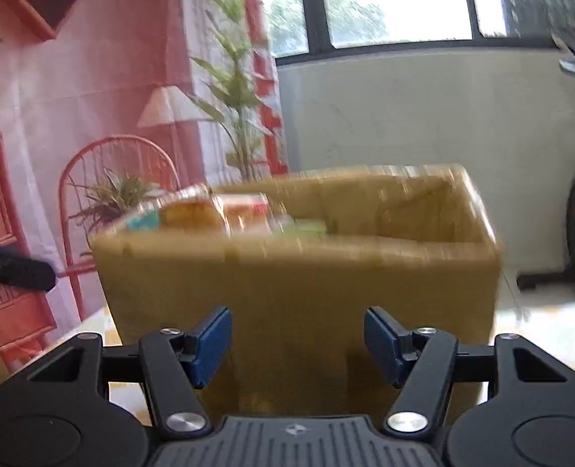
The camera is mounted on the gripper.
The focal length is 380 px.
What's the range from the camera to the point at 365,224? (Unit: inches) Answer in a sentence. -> The camera sees the point at 365,224 at a depth of 15.1 inches.
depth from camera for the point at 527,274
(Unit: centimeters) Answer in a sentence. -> The distance between the lens and the point at 527,274 is 135.8 centimeters.
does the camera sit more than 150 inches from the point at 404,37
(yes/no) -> no
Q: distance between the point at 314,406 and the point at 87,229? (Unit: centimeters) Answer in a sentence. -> The Euclidean distance from the point at 314,406 to the point at 87,229 measures 97.5 centimeters.
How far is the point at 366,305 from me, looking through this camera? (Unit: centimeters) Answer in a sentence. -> The distance from the camera to the point at 366,305 is 20.4 centimeters.
